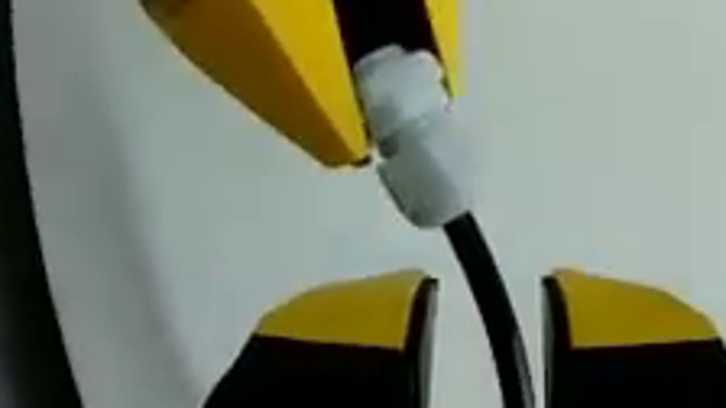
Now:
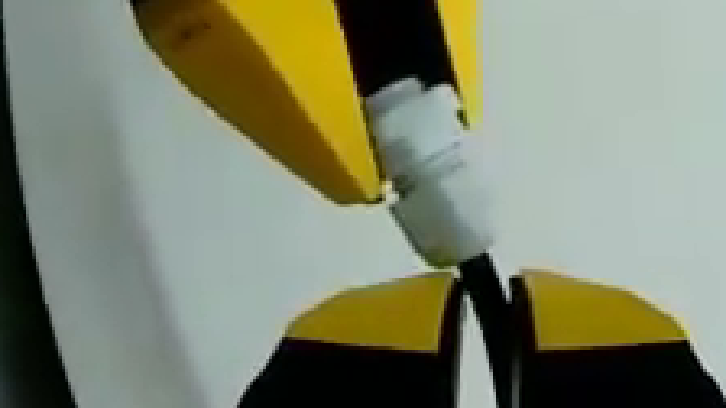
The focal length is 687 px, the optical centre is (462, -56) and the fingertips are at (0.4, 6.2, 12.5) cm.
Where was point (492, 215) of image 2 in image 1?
[474, 177]
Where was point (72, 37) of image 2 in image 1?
[81, 37]
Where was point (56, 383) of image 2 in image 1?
[57, 369]
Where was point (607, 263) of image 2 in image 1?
[621, 261]
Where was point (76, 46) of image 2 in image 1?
[84, 46]
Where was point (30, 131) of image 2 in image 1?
[37, 124]
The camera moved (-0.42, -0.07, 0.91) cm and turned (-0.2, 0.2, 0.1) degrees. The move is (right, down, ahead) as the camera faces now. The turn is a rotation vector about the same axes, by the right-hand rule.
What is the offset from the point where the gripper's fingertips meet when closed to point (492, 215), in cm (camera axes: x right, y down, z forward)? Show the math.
Same point in image 1: (474, 177)
Lens distortion: too large to triangulate
Depth by eye ≈ 11.2 cm
Right of the camera ≈ 0.5 cm
Down from the camera ≈ 4.7 cm
From the fingertips = (right, down, depth) - fingertips = (0.5, 4.7, 11.2) - (0.4, 6.2, 12.5) = (0.1, -1.5, -1.3) cm
Between the fingers? maybe
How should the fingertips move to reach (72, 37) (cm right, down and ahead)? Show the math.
Same point in image 1: (81, 37)
Lens distortion: too large to triangulate
Depth by eye ≈ 28.4 cm
Right of the camera ≈ -18.3 cm
Down from the camera ≈ 4.4 cm
From the fingertips = (right, down, depth) - fingertips = (-18.3, 4.4, 28.4) - (0.4, 6.2, 12.5) = (-18.7, -1.8, 15.9) cm
Between the fingers? no
